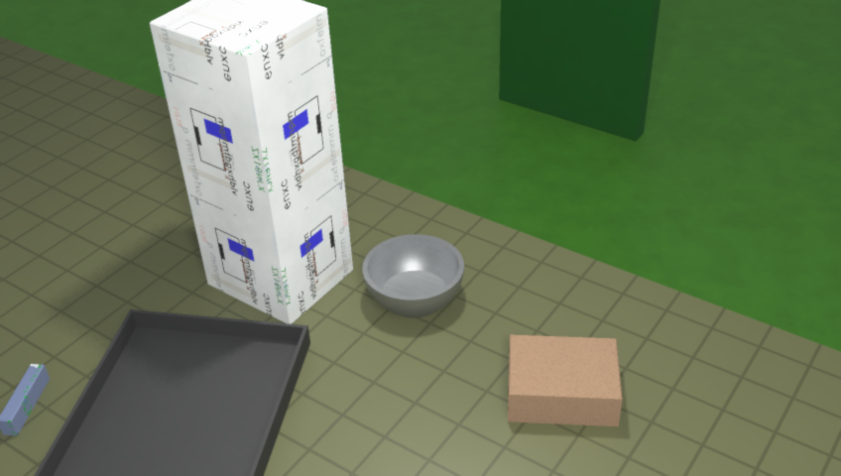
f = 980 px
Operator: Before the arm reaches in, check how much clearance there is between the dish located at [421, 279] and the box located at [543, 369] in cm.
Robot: 6.2
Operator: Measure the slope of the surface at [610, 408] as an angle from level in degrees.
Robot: 90
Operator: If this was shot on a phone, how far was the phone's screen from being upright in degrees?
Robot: 38
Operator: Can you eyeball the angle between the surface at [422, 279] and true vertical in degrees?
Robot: 90
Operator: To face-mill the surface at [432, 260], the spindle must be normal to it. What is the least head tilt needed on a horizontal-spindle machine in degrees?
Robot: 27
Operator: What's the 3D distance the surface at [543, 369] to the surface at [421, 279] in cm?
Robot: 15.0
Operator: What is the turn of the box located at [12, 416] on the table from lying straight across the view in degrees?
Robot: 83
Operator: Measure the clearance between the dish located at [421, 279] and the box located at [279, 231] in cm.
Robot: 2.2
